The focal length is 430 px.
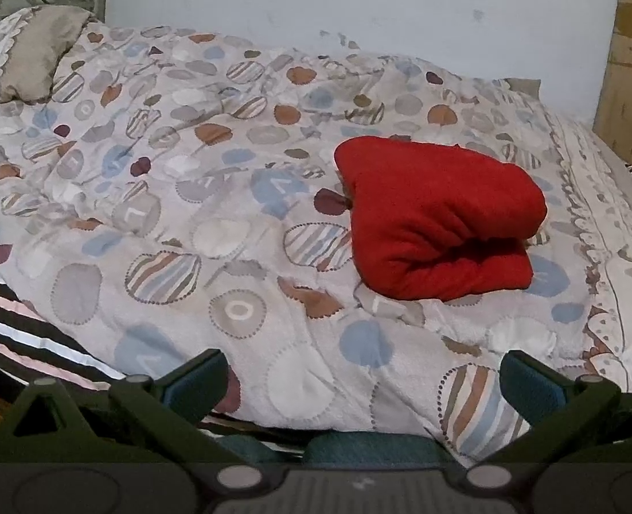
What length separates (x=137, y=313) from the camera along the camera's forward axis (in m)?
0.360

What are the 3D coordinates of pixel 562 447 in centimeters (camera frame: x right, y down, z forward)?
(4.5, 3.6, 6.4)

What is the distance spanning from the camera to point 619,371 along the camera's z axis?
0.280 metres

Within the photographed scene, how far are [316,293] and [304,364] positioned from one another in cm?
7.1

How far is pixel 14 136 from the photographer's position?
665 millimetres

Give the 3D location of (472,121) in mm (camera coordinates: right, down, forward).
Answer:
(304, -269, 772)

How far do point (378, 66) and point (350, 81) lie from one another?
0.139m

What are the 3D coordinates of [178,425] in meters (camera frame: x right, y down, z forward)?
(-0.029, 0.034, 0.080)

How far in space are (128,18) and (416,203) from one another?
1.953 m

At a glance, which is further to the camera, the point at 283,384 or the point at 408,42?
the point at 408,42

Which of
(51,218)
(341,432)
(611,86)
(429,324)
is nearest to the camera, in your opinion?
(341,432)

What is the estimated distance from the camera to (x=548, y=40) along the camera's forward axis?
4.571 ft

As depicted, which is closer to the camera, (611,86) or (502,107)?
(502,107)

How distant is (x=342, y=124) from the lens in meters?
0.754

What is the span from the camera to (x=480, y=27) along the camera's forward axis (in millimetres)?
1436

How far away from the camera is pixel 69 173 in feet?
2.024

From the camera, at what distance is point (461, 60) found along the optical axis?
1.520 metres

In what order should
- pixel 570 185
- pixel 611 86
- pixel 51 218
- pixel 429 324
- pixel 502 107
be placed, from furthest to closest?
pixel 611 86, pixel 502 107, pixel 570 185, pixel 51 218, pixel 429 324

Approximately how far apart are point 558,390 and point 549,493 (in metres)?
0.056

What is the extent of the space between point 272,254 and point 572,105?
5.540 ft

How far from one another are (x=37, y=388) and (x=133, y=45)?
1.018m

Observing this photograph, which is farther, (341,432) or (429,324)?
(429,324)

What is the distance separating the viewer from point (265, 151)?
0.633m
